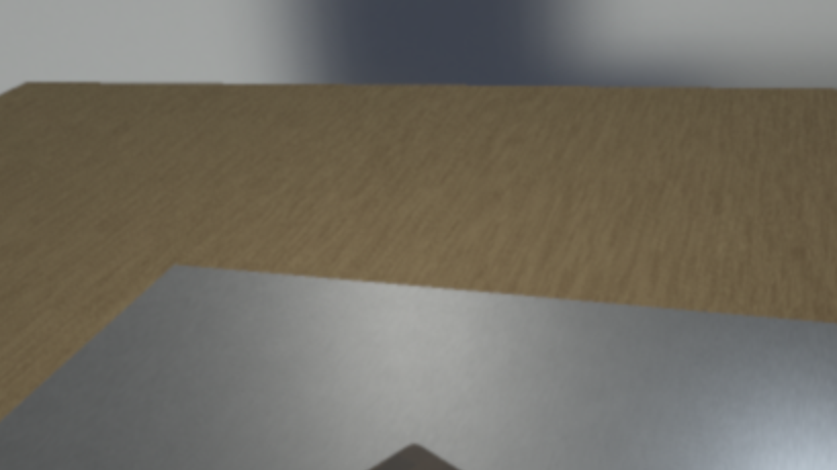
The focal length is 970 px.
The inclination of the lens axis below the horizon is 26 deg.
